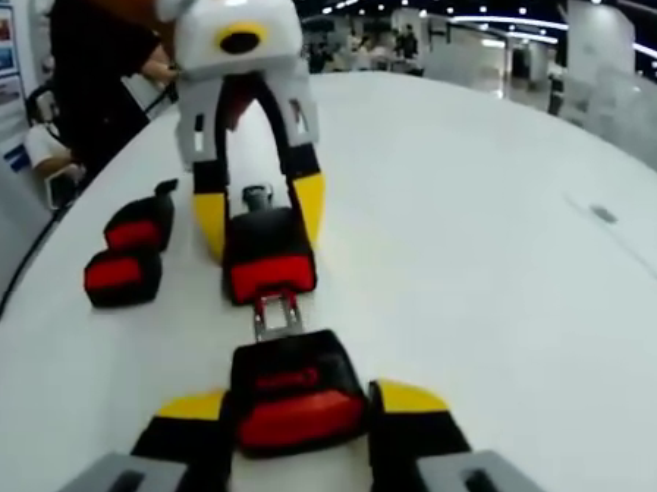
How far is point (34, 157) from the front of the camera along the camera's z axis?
3.467 feet

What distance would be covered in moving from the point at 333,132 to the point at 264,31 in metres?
0.335

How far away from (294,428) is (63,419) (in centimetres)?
12.7

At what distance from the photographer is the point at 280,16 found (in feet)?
0.425

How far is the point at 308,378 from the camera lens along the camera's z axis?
0.103 metres

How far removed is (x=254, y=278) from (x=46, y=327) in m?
0.166

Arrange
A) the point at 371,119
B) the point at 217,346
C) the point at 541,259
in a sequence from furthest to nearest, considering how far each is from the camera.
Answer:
the point at 371,119 → the point at 541,259 → the point at 217,346

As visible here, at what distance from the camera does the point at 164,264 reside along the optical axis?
20.5 centimetres

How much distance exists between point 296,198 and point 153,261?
103mm

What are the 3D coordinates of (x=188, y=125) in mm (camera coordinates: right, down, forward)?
(-89, -80, 176)

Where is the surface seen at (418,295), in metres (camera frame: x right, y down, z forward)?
(0.053, 0.028, 0.176)

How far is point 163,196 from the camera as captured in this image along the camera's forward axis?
0.236 meters

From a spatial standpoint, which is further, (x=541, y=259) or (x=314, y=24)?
(x=314, y=24)

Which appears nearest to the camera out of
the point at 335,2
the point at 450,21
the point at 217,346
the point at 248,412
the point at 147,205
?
the point at 248,412

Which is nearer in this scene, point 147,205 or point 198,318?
point 198,318

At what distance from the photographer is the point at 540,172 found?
13.38 inches

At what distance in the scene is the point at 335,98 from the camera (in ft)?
2.406

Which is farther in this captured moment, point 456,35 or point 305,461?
point 456,35

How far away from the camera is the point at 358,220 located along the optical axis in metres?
0.244

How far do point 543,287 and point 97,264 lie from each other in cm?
29.3

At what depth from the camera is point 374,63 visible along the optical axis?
4.738 metres

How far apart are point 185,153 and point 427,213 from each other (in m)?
0.192

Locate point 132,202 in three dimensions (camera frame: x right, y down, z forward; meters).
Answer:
(-0.167, -0.039, 0.226)
